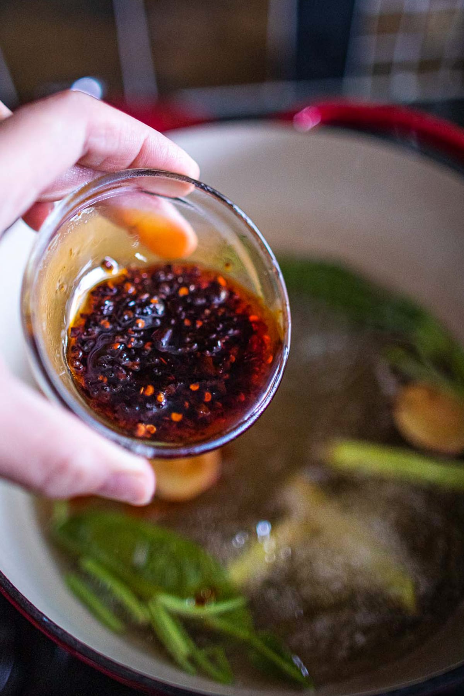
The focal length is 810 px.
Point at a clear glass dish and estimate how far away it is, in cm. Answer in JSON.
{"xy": [113, 240], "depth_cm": 20.2}
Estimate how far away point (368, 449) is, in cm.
24.9
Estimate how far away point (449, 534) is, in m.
0.234
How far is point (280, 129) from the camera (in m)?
0.260
